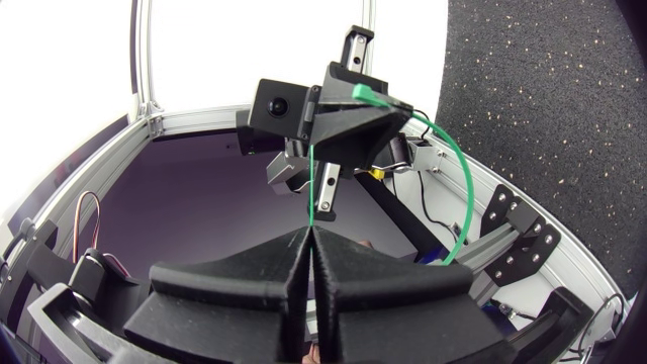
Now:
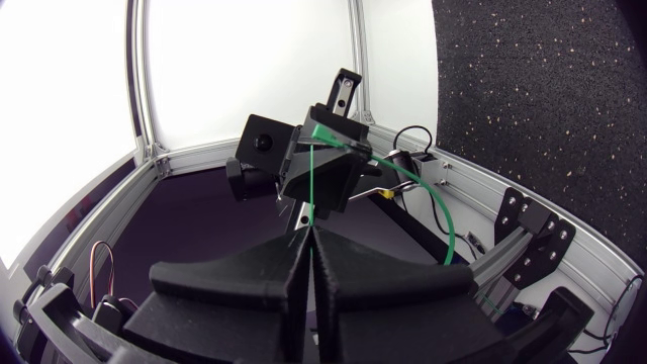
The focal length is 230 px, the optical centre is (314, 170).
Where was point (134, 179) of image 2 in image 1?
[126, 136]
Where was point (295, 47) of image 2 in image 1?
[303, 18]
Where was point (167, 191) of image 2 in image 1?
[158, 150]
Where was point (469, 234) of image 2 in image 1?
[455, 224]
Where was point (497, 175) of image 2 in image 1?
[490, 170]
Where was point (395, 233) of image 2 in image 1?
[379, 216]
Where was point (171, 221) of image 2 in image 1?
[157, 184]
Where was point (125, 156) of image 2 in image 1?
[120, 113]
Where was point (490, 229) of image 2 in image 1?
[477, 222]
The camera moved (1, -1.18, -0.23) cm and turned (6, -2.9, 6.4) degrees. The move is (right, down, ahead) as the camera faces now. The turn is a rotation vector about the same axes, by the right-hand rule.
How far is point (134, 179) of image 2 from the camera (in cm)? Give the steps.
Same point in image 1: (126, 136)
Lens distortion: too large to triangulate
Depth ≈ 47.4 cm
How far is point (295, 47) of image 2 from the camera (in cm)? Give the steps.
Same point in image 1: (303, 18)
Lens distortion: too large to triangulate
Depth ≈ 68.1 cm
